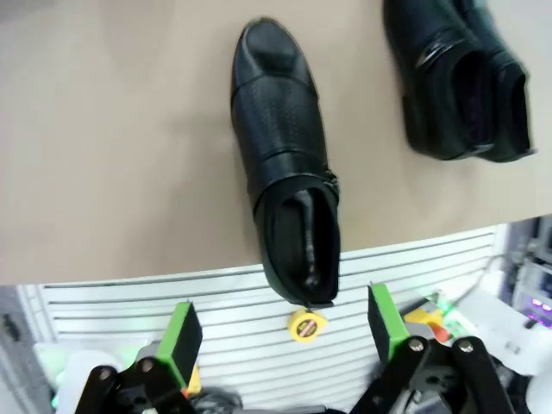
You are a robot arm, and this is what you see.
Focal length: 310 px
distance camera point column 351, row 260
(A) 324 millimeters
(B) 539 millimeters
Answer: B
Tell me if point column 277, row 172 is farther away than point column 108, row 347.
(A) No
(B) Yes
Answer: A
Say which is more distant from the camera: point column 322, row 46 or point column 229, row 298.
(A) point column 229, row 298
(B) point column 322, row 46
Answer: A
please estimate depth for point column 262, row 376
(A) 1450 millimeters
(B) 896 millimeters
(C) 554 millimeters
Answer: C
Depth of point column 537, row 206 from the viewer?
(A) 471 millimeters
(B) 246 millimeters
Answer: A
